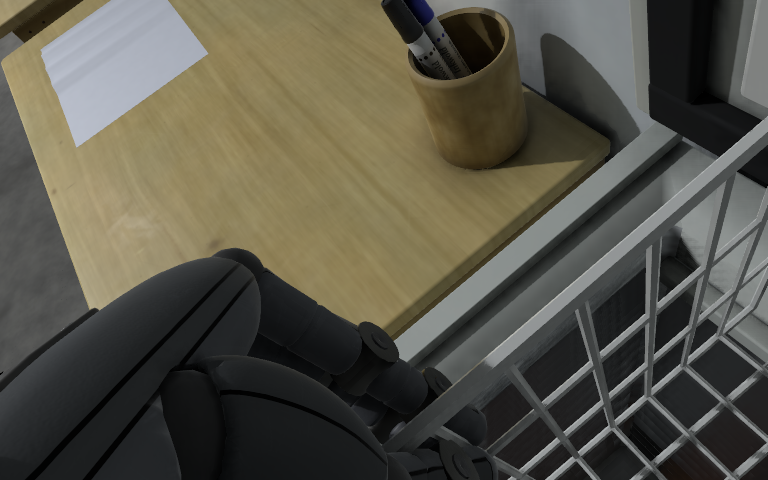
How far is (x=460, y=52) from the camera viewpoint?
0.474 meters

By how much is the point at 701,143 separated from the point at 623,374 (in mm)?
325

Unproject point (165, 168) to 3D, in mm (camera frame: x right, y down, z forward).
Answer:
(-252, -82, 631)

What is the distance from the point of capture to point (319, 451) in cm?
8.1

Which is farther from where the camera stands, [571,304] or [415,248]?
[415,248]

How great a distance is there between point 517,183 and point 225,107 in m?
0.371

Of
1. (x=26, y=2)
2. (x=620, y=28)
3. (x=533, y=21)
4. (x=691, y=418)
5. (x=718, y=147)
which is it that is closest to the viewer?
(x=718, y=147)

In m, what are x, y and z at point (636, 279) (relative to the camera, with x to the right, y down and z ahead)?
(0.167, 0.026, 0.363)

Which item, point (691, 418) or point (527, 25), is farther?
point (691, 418)

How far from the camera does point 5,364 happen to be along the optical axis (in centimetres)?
161.7

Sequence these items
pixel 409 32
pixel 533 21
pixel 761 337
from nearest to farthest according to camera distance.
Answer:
pixel 761 337 < pixel 409 32 < pixel 533 21

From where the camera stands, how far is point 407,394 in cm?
13.5

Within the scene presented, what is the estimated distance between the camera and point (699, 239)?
319 millimetres

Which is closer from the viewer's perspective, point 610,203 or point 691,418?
point 610,203

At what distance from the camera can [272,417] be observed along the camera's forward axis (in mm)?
78

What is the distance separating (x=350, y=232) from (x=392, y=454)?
1.299ft

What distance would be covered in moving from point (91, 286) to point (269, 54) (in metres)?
0.340

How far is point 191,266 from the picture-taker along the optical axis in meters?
0.106

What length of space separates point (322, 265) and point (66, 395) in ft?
1.399

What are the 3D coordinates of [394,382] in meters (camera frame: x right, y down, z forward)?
(0.003, 0.035, 0.134)

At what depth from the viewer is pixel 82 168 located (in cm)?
68.4

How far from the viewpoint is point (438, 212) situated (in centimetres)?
48.0

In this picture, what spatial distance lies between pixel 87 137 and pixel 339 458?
0.755 meters
